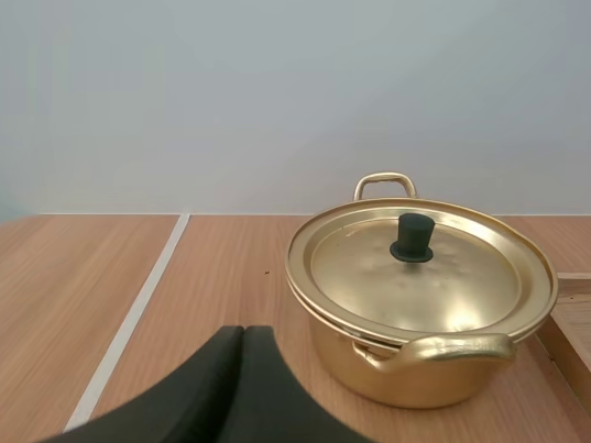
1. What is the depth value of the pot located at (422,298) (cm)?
24.5 centimetres
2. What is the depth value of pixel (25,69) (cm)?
42.9 centimetres
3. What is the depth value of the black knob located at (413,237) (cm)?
26.8 centimetres
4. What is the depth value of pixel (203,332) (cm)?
32.6 centimetres
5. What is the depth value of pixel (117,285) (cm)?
38.0 centimetres
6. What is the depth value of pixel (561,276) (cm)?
34.5 centimetres
